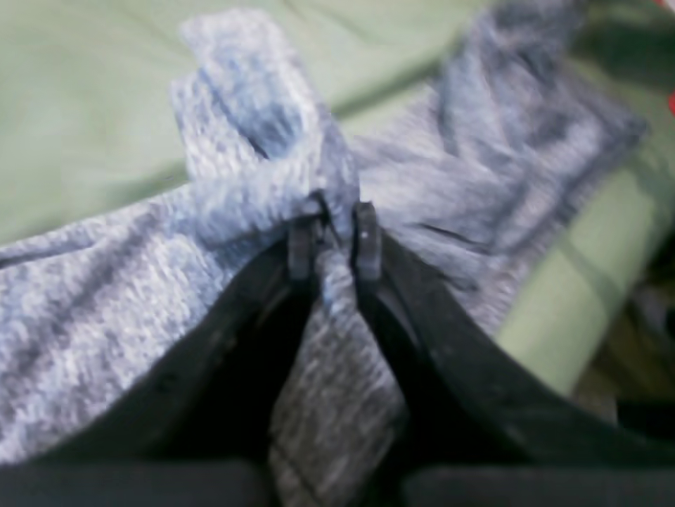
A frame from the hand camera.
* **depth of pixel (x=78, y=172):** 0.169 meters
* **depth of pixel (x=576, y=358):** 0.207 meters
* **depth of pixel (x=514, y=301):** 0.208 meters
